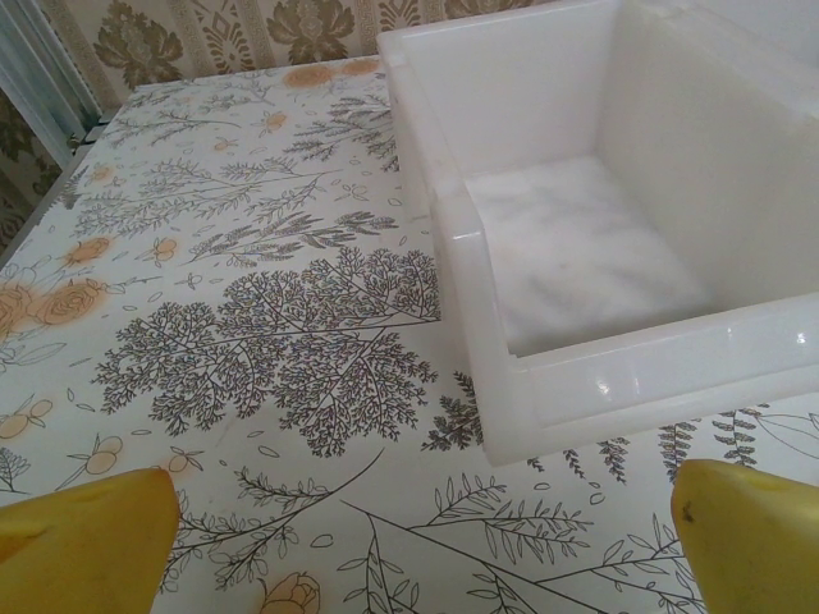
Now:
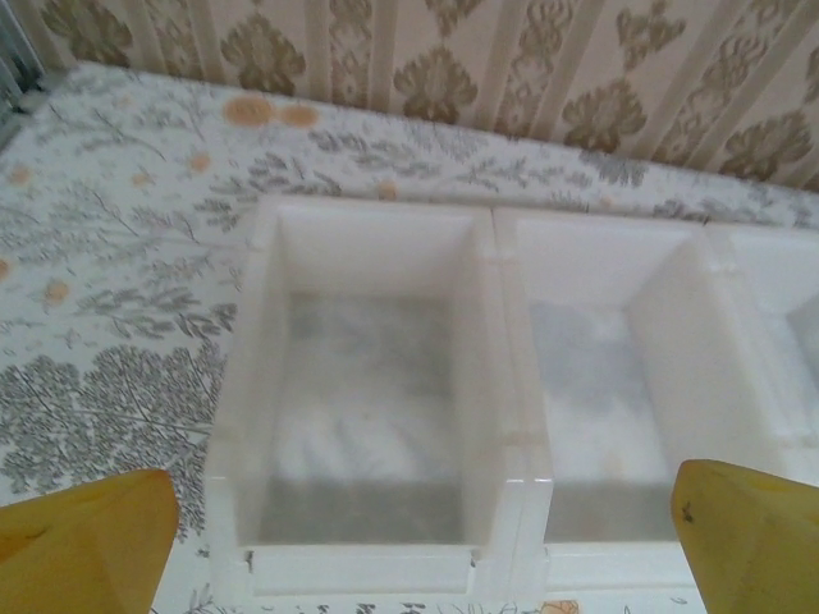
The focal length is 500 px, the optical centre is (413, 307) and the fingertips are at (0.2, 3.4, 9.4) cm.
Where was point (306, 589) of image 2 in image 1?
[605, 408]
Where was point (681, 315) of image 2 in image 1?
out of view
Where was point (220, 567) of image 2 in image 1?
[493, 386]
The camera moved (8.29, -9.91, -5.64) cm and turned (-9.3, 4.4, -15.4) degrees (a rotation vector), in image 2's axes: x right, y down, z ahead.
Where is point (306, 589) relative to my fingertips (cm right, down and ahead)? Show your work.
Match in image 1: (605, 408)
Lens distortion: small
Without the rotation = (605, 408) rotated by (9.3, -4.4, 15.4) degrees = (537, 365)
Shift in x = 537 − 306 = 231 px
Pixels from centre = 537 − 413 = 124 px
Depth = (focal length × move right − pixels from centre × move ahead) ÷ shift = (500 × 8.29 − 124 × (-5.64)) ÷ 231 = (4145 − (-699.36)) ÷ 231 = 4844.36 ÷ 231 = 21.0 cm
Right of the camera = (x − centre x) × depth ÷ focal length = (306 − 413) × 21.0 ÷ 500 = -4.5 cm
Down from the camera = (y − centre y) × depth ÷ focal length = (589 − 307) × 21.0 ÷ 500 = 11.8 cm
From the fingertips = (right, down, depth) − fingertips = (-4.5, 11.8, 21.0) − (0.2, 3.4, 9.4) = (-4.7, 8.4, 11.6) cm
Between the fingers? no
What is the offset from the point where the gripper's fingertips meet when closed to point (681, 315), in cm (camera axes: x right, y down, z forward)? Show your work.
Match in image 1: out of view, so can't triangulate
Depth by eye ≈ 27.6 cm
Right of the camera = (x − centre x) × depth ÷ focal length = (681 − 413) × 27.6 ÷ 500 = 14.8 cm
Down from the camera = (y − centre y) × depth ÷ focal length = (315 − 307) × 27.6 ÷ 500 = 0.4 cm
From the fingertips = (right, down, depth) − fingertips = (14.8, 0.4, 27.6) − (0.2, 3.4, 9.4) = (14.6, -3.0, 18.2) cm
Between the fingers? no
